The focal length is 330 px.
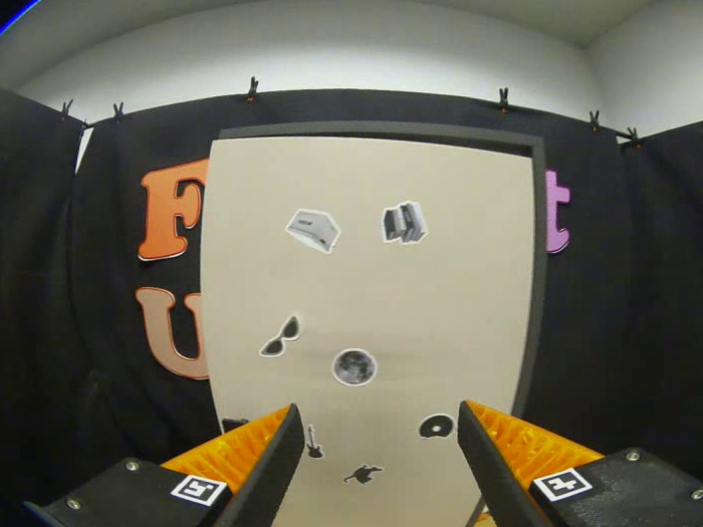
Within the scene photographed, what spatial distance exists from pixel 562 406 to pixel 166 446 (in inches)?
50.03

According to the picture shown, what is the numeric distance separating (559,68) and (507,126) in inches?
30.78

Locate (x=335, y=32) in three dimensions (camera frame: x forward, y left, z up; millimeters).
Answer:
(952, 88, 1006)

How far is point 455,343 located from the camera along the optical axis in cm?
31.0

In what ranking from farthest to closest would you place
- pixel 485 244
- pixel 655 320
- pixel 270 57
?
pixel 270 57 → pixel 655 320 → pixel 485 244

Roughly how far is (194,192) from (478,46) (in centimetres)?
124.1

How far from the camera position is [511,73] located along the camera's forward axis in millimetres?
1000

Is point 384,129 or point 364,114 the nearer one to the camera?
point 384,129

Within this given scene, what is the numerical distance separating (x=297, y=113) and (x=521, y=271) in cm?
72.7

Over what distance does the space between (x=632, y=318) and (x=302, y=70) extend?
4.699 feet

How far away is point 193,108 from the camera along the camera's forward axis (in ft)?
2.57

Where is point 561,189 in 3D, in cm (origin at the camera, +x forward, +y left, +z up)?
(78.7, -59.8, 25.3)

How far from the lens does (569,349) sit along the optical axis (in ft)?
2.55

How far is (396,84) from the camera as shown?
0.97 meters

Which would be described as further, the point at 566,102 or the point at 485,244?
the point at 566,102

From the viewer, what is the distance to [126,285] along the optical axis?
76.9 centimetres

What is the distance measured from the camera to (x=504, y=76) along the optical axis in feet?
3.27

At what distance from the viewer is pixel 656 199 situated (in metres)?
0.65

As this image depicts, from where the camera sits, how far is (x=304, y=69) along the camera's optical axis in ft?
3.11

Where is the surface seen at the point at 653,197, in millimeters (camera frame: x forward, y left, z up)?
(655, -893, 243)

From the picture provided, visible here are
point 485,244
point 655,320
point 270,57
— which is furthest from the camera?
point 270,57

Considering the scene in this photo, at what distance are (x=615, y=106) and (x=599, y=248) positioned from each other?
92.1 centimetres
